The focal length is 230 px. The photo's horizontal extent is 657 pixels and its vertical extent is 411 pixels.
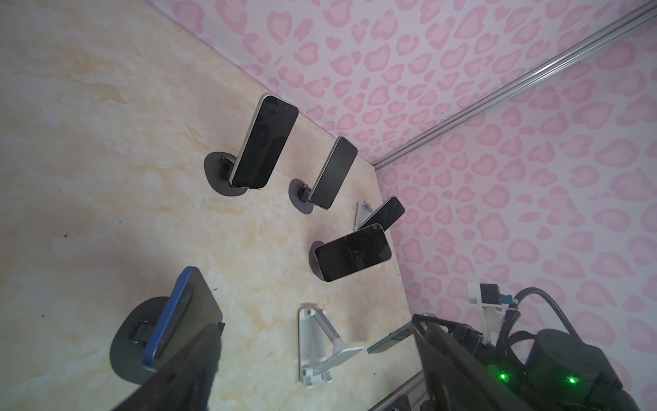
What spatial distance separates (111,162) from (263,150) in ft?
0.64

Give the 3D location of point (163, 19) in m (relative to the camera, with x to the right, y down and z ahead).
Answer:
(-0.298, -0.331, 0.437)

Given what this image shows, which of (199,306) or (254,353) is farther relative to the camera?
(254,353)

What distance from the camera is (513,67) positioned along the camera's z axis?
69.6 centimetres

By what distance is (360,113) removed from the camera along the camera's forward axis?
774 millimetres

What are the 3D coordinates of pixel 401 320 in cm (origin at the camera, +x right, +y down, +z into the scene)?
(25.9, 33.7, 72.1)

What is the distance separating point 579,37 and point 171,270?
1106 mm

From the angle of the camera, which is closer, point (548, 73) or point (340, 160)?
point (340, 160)

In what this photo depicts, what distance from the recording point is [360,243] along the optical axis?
462 mm

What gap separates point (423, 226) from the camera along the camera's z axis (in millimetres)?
875

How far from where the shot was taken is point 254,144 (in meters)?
0.34

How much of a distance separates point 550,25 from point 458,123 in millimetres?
301

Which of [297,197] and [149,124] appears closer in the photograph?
[149,124]

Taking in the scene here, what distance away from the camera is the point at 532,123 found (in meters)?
0.71

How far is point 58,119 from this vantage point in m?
0.27

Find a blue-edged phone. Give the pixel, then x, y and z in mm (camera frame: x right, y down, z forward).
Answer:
[189, 309], at (-113, 84, 198)

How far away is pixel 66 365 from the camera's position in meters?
0.21

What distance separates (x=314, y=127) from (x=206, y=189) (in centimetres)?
43.3
